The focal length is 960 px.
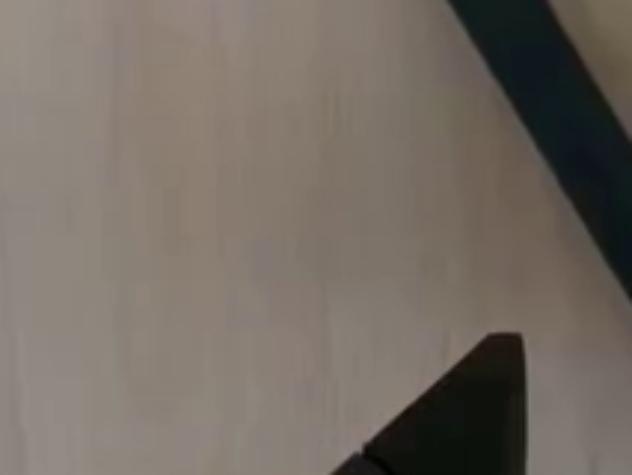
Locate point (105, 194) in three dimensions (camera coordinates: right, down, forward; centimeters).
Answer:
(-2.7, -0.6, 13.6)

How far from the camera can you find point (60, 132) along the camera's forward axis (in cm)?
13.7

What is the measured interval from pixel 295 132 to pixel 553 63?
0.04 metres

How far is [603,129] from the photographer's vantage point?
10.7cm

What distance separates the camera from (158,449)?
14.3 cm

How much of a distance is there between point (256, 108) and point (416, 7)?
0.03m

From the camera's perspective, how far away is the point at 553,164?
0.11 meters

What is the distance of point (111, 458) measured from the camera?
0.480 ft

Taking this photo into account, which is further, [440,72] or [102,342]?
[102,342]

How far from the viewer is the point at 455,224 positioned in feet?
0.39

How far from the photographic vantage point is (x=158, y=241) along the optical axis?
135mm

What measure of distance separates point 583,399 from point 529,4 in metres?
0.05

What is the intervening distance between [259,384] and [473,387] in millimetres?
52

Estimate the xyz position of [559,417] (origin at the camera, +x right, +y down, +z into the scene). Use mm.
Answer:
(31, 23, 120)

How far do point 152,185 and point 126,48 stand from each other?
0.02 meters

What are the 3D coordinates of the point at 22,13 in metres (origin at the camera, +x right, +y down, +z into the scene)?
(-0.037, -0.029, 0.134)

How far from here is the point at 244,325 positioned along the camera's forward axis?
13.4 centimetres

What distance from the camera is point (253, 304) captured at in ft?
0.43
